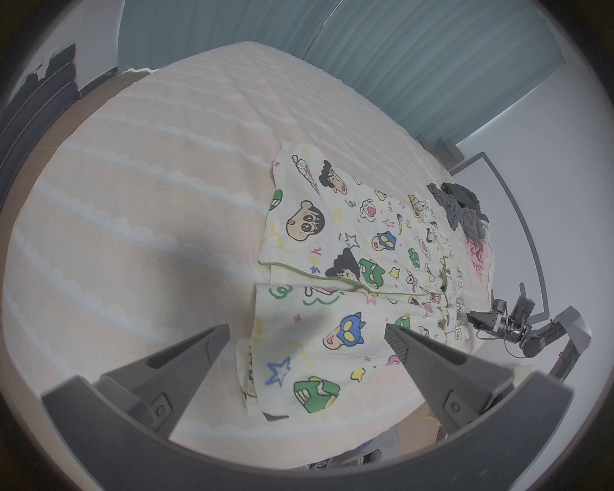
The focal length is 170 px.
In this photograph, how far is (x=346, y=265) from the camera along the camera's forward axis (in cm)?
19.2

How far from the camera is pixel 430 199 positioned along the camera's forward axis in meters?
0.562

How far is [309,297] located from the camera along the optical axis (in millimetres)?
144

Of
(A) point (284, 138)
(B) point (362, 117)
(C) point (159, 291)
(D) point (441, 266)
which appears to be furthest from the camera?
(B) point (362, 117)

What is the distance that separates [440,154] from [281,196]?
6.921ft

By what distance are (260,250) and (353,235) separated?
5.18 inches

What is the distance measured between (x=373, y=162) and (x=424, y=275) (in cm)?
30.8

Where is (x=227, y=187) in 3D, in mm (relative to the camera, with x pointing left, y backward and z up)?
(93, -178, 69)

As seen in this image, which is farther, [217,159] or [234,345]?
[217,159]

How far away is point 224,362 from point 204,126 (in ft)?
0.994

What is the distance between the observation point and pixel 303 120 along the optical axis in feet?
1.035

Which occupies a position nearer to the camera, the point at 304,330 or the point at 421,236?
the point at 304,330

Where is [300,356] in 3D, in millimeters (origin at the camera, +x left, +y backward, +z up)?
(6, -123, -93)

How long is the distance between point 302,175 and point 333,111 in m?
0.417

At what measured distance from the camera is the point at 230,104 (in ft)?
0.760

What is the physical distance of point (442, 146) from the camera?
4.312 ft

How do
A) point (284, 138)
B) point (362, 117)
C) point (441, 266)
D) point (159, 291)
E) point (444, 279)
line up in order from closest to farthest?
point (159, 291) → point (284, 138) → point (444, 279) → point (441, 266) → point (362, 117)

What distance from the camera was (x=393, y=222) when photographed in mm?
304

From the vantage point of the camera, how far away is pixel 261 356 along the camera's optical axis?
4.46 inches

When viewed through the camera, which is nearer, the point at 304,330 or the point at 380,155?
the point at 304,330

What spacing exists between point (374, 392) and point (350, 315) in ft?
0.436

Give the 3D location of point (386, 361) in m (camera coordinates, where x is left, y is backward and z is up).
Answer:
(-0.102, -0.172, -0.147)

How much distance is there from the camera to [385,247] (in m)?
0.259
